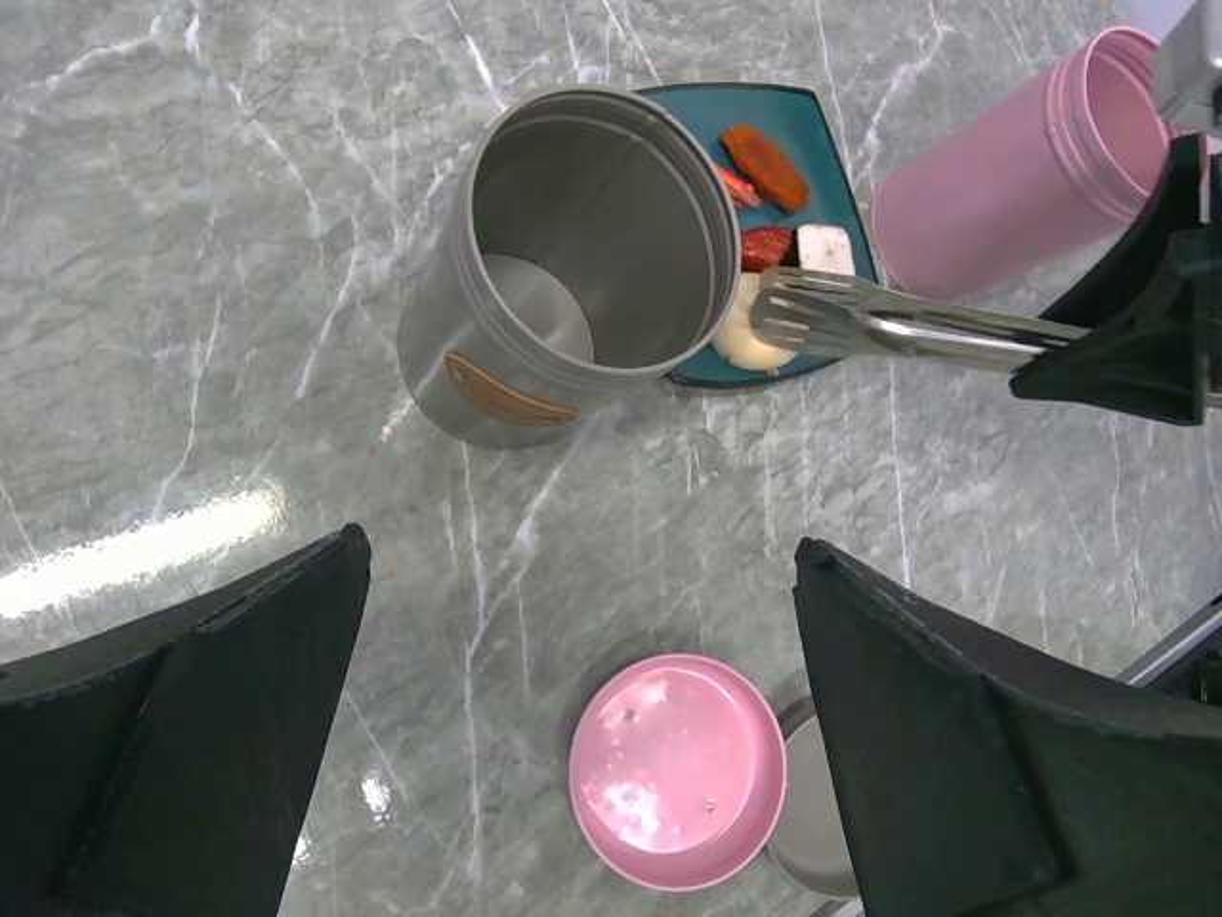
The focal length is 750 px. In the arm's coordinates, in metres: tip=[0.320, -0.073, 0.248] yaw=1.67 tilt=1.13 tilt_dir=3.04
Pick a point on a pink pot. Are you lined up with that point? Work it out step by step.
Pink pot: pixel (1012, 182)
Where the gripper would land if lowered straight down: (411, 589)
Error right in the image ≈ 0.301 m
Error up in the image ≈ 0.231 m
Image right, in the arm's axes = (cos(yaw), sin(yaw)) = (cos(1.67), sin(1.67)) = (-0.099, 0.995)
Image up, in the arm's axes = (-sin(yaw), cos(yaw)) = (-0.995, -0.099)
Move = error right · image right + error up · image up = 0.301 · (-0.099, 0.995) + 0.231 · (-0.995, -0.099) = (-0.260, 0.277) m
Goal = tip + move = (0.320, -0.073) + (-0.260, 0.277) = (0.060, 0.204) m
Length of the move = √((-0.260)² + 0.277²) = 0.380 m
Lined up (within 0.02 m)? 0.380 ≥ 0.02, so no
